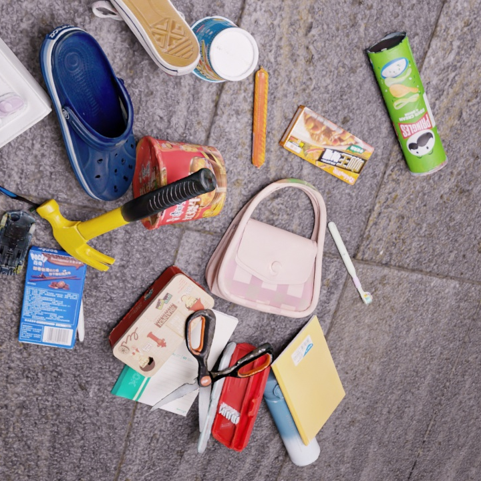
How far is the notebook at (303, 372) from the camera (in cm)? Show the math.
Edges: (315, 315), (305, 444)
True size parallel to the image plane ≈ 24.3 cm
Apparent size = sqrt((315 - 305)^2 + (444 - 315)^2) = 129 px
Focal length ≈ 610 px
Distance = focal length * true size / apparent size = 610 * 24.3 / 129 = 114.9 cm
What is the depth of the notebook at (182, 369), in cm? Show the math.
Edges: (216, 310), (160, 408)
True size parallel to the image plane ≈ 20.0 cm
Apparent size = sqrt((216 - 160)^2 + (408 - 310)^2) = 113 px
Distance = focal length * true size / apparent size = 610 * 20.0 / 113 = 108.0 cm
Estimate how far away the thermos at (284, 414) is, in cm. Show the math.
Edges: (269, 374), (313, 462)
True size parallel to the image plane ≈ 19.0 cm
Apparent size = sqrt((313 - 269)^2 + (462 - 374)^2) = 98 px
Distance = focal length * true size / apparent size = 610 * 19.0 / 98 = 118.3 cm
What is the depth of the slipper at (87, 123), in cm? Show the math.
Edges: (63, 24), (118, 198)
True size parallel to the image plane ≈ 24.9 cm
Apparent size = sqrt((118 - 63)^2 + (198 - 24)^2) = 182 px
Distance = focal length * true size / apparent size = 610 * 24.9 / 182 = 83.5 cm
